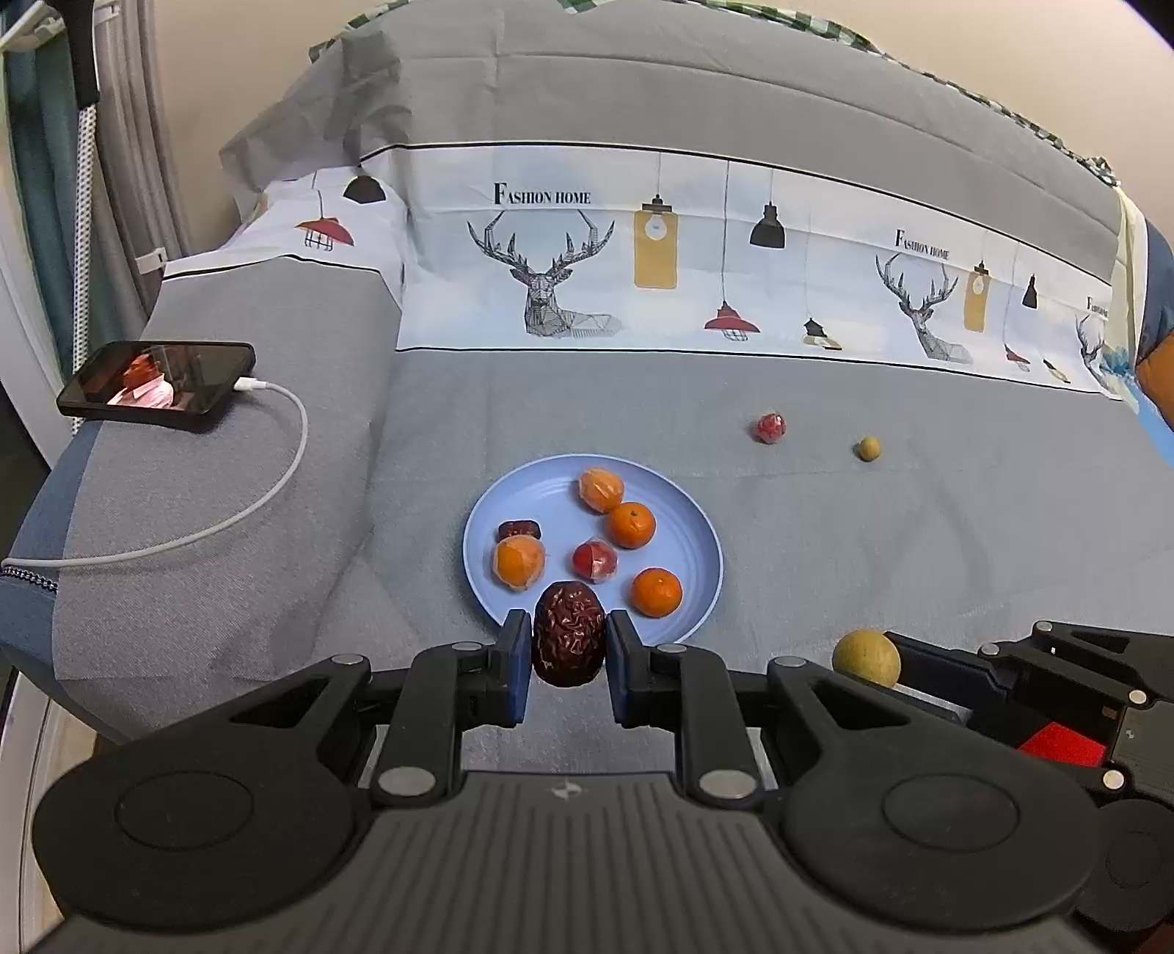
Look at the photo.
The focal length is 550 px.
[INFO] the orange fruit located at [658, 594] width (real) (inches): 1.5
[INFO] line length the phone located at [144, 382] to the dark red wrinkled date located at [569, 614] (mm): 328
